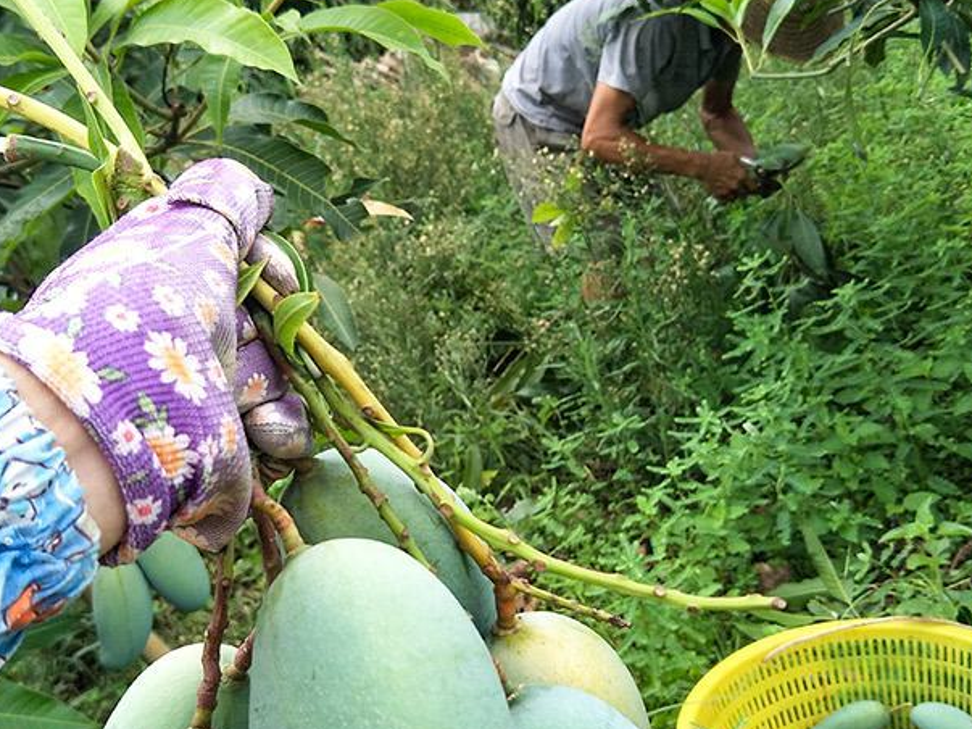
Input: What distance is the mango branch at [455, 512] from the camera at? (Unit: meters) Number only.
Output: 0.667
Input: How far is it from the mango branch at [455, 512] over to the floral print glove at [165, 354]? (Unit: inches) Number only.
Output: 4.6
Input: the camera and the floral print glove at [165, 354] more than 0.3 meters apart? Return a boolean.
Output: True
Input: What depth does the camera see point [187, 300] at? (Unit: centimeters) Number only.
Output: 72.0
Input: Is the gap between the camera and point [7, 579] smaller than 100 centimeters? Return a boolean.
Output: True
